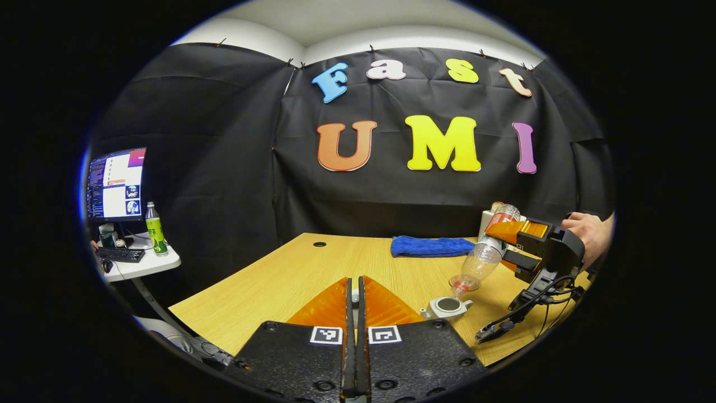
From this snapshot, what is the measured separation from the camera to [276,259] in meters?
0.488

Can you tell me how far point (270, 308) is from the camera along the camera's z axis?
0.256 metres

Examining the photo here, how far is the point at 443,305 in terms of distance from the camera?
21.7 cm

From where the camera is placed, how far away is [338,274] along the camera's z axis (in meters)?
0.439

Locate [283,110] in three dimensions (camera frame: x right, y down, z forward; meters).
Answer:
(-0.429, -0.633, 0.857)

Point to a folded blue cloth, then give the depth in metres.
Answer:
(432,246), 0.601 metres

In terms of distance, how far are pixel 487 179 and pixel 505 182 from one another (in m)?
0.108

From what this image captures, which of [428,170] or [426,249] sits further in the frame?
[428,170]

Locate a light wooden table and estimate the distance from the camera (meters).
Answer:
[268, 291], 0.312 meters

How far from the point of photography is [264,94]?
27.76 inches

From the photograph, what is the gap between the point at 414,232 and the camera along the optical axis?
754 mm

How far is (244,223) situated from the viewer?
703 millimetres

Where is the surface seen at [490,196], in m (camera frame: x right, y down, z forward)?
(0.595, -0.045, 0.634)

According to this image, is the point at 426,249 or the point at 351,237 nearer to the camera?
the point at 426,249

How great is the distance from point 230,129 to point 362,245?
813 mm

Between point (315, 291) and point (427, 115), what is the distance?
0.895 meters

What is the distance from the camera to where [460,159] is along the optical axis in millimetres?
669

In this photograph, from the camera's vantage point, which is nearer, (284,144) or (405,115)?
(405,115)

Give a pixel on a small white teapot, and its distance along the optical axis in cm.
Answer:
(446, 307), 21.3 cm

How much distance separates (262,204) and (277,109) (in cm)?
62.5
